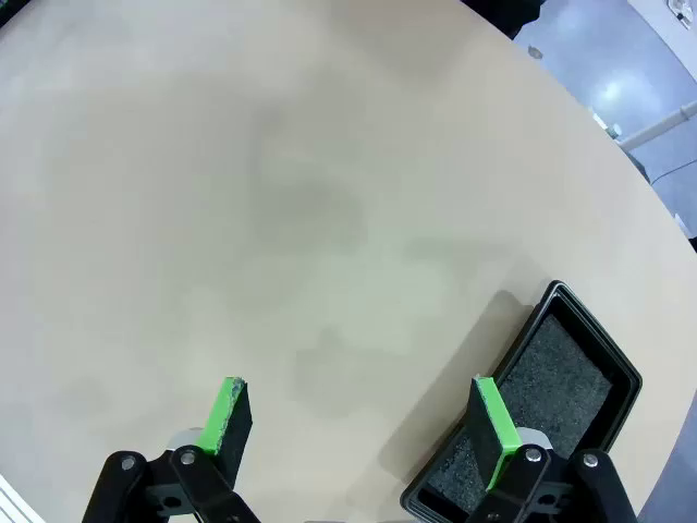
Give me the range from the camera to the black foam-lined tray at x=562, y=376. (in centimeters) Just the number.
26.1

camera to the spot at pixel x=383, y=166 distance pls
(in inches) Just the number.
10.7

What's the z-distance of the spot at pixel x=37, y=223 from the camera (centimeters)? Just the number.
22.4

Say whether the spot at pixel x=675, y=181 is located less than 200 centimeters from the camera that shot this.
yes

